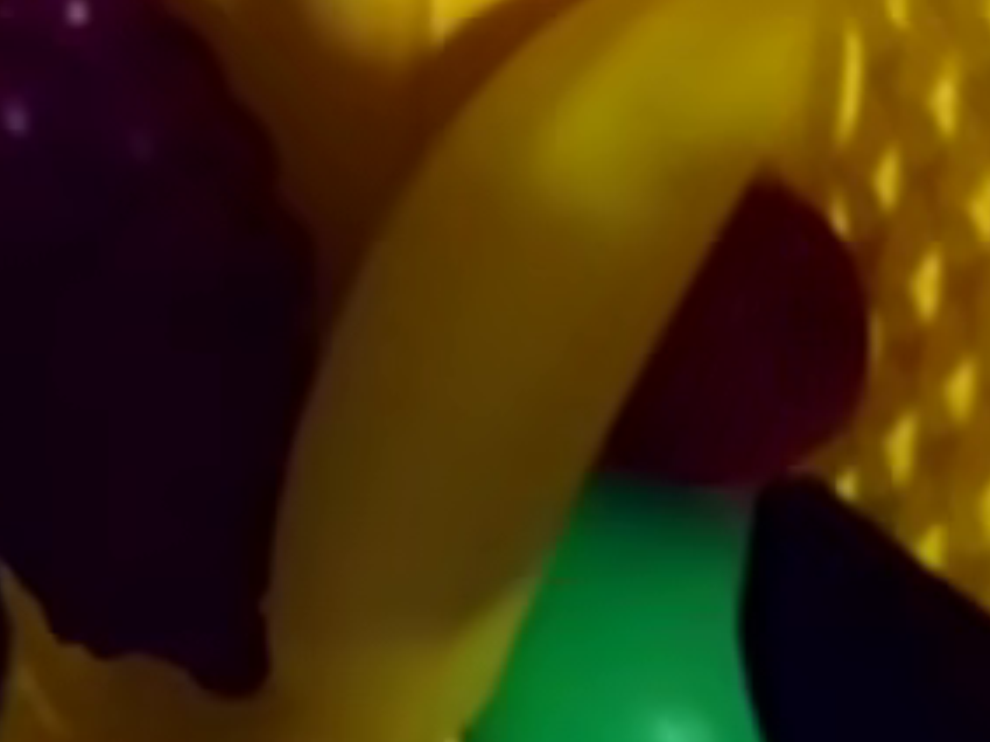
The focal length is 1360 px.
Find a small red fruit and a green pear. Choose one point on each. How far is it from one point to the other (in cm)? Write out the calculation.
Small red fruit: at (774, 341), depth ≈ 19.1 cm
Green pear: at (631, 687), depth ≈ 18.6 cm
Gap across the image ≈ 5.4 cm
Depth gap = 19.1 - 18.6 = 0.5 cm
Straight-line distance = sqrt(gap across the image^2 + depth gap^2) = sqrt(5.4^2 + 0.5^2) = 5.4 cm
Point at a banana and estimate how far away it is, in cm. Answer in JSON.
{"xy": [491, 393], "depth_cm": 17.0}
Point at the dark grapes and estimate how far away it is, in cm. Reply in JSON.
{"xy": [110, 323], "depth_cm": 16.4}
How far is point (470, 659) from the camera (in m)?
0.18
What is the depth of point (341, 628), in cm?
17.4
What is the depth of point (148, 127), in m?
0.16
